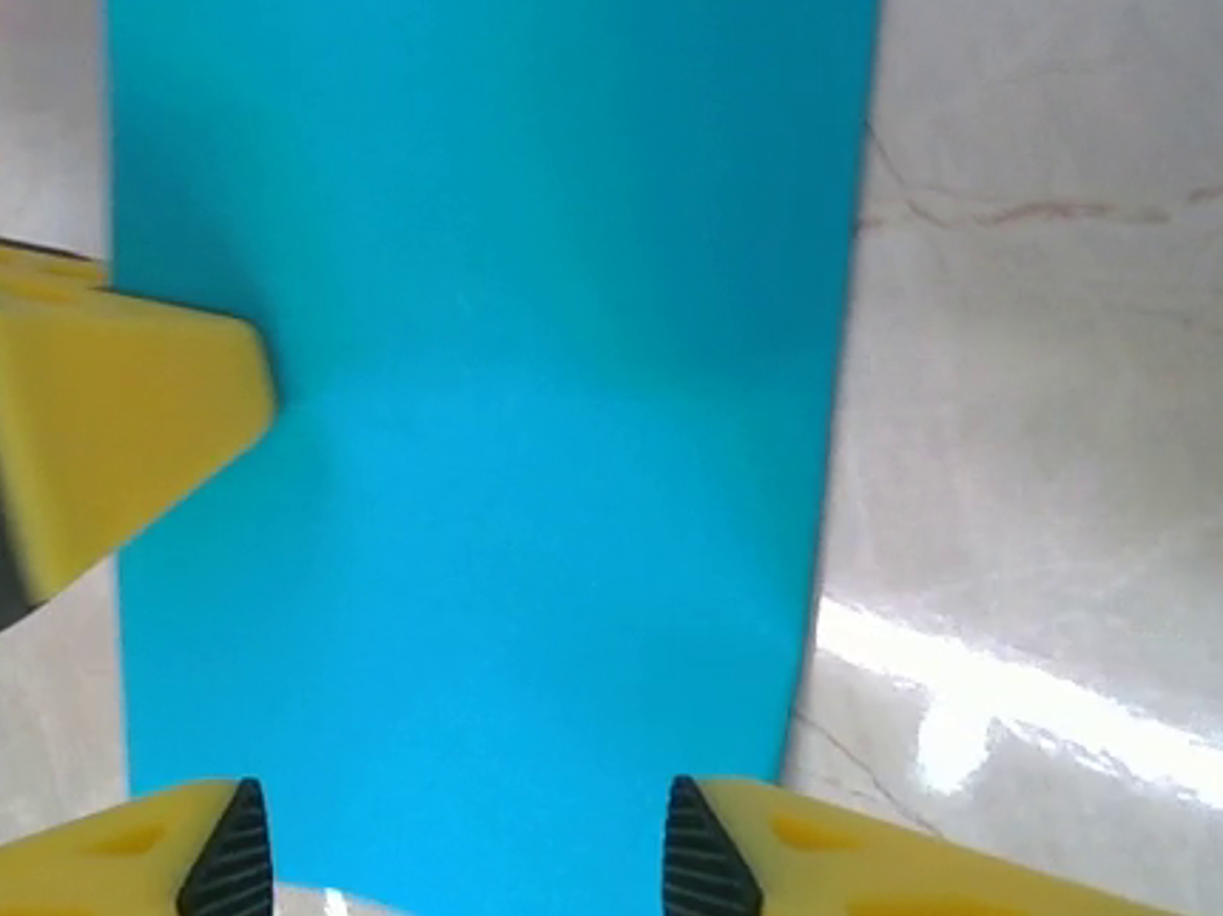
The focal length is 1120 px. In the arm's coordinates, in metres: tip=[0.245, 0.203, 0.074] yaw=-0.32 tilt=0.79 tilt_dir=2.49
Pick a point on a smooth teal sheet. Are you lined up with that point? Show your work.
Smooth teal sheet: pixel (490, 18)
Spot straight below the gripper: (828, 602)
Gap right in the picture ~ -0.046 m
Gap up in the picture ~ 0.073 m
Picture right, in the arm's axes = (cos(yaw), sin(yaw)) = (cos(-0.32), sin(-0.32)) = (0.949, -0.315)
Picture up, in the arm's axes = (-sin(yaw), cos(yaw)) = (0.315, 0.949)
Move = gap right * picture right + gap up * picture up = -0.046 * (0.949, -0.315) + 0.073 * (0.315, 0.949) = (-0.021, 0.084) m
Goal = tip + move = (0.245, 0.203) + (-0.021, 0.084) = (0.224, 0.287) m
Distance to move = sqrt((-0.021)**2 + 0.084**2) = 0.087 m
Lined up (within 0.02 m)? 0.087 >= 0.02, so no
